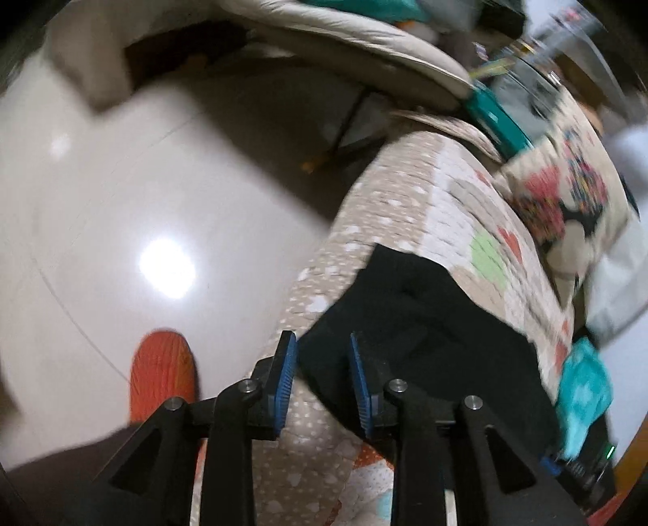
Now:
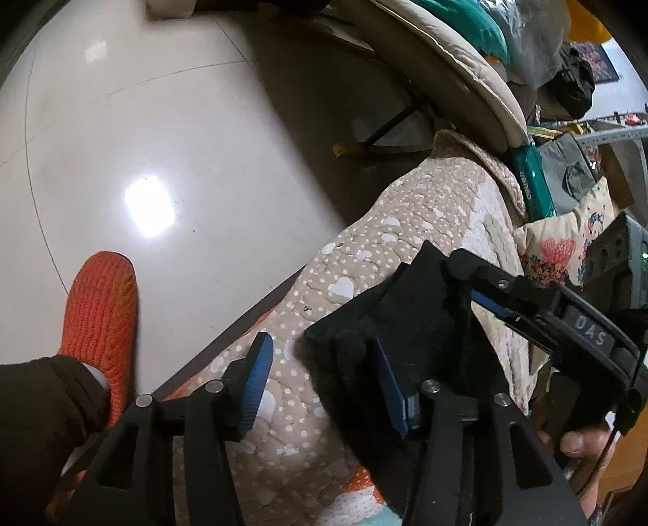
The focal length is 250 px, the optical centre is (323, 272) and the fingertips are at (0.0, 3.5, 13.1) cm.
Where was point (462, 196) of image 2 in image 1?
[418, 174]
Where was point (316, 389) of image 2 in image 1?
[311, 390]
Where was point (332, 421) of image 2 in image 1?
[330, 411]
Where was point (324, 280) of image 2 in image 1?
[303, 303]
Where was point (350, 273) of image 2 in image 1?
[322, 291]
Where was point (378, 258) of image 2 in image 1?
[344, 269]
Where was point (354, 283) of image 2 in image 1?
[326, 298]
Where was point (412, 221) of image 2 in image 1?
[370, 222]
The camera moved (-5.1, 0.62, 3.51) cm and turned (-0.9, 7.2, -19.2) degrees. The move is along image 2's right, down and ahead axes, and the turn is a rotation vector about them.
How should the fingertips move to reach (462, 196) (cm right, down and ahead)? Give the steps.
In image 1: (418, 174)
Lens distortion: too large to triangulate
Depth by eye ≈ 26.7 cm
Right of the camera ≈ 17.5 cm
Down from the camera ≈ -9.6 cm
From the fingertips = (right, down, depth) − fingertips = (17.5, -9.6, 26.7) − (0.0, 3.5, 13.1) = (17.5, -13.1, 13.6) cm
Would closing now pinch that exact spot? no
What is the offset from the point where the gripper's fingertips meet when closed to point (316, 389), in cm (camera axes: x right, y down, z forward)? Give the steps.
In image 1: (311, 390)
Lens distortion: small
Corrected for the turn = (311, 390) rotated by (0.9, -7.2, 19.2) degrees = (241, 372)
Parallax in x = 241 − 316 = -75 px
Pixels from centre = 241 − 323 = -82 px
Depth = (focal length × move right − pixels from centre × move ahead) ÷ parallax = (250 × (-5.1) − (-82) × 3.51) ÷ (-75) = (-1275 − (-287.82)) ÷ (-75) = -987.18 ÷ (-75) = 13.2 cm
Right of the camera ≈ -0.4 cm
Down from the camera ≈ 6.7 cm
From the fingertips = (right, down, depth) − fingertips = (-0.4, 6.7, 13.2) − (0.0, 3.5, 13.1) = (-0.4, 3.2, 0.1) cm
Would closing now pinch that exact spot? no
